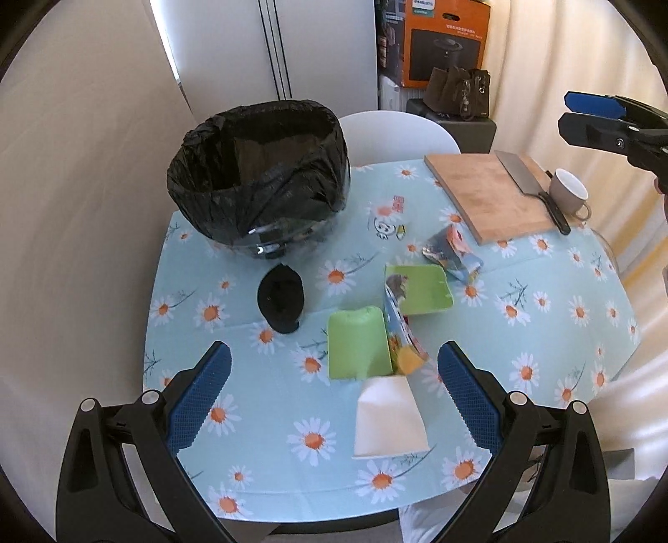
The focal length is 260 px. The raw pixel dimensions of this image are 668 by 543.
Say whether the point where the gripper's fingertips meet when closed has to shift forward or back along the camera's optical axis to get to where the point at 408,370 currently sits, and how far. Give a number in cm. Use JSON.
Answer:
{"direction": "forward", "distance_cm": 12.0}

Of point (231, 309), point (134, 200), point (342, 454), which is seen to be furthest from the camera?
point (134, 200)

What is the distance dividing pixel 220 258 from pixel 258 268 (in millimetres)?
82

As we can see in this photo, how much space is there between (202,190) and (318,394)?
1.127ft

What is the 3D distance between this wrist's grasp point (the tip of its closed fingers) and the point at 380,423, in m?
0.16

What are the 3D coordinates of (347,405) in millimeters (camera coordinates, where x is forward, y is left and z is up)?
(281, -17, -162)

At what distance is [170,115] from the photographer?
1.810 feet

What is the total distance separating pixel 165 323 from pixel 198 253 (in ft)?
0.48

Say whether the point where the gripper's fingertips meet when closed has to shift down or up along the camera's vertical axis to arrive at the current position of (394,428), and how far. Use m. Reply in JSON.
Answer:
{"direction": "down", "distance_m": 0.122}

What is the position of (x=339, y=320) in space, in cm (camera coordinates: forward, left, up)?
(31.3, -0.7, -6.1)

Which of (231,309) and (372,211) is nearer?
(231,309)

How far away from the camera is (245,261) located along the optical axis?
0.41m

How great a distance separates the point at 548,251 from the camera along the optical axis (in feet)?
1.21

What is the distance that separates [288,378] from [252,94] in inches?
51.45

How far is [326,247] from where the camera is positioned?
0.41 metres

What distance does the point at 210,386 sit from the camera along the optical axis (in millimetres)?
87

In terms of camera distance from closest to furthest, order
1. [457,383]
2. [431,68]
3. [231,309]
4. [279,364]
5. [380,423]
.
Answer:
[457,383], [380,423], [279,364], [231,309], [431,68]

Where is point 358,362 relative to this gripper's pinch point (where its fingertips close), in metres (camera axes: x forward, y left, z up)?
(0.161, -0.029, -0.074)

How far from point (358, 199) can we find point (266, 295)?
10.59 inches

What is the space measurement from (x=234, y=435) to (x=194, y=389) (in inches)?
10.50

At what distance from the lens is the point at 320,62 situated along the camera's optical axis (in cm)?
96.2

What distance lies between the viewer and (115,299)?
1.033 feet

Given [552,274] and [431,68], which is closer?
[552,274]

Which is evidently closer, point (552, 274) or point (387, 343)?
point (387, 343)

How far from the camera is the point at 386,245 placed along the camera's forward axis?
40.2 centimetres

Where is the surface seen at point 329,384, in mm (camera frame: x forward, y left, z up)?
(298, 5, -140)

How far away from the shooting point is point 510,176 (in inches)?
18.16
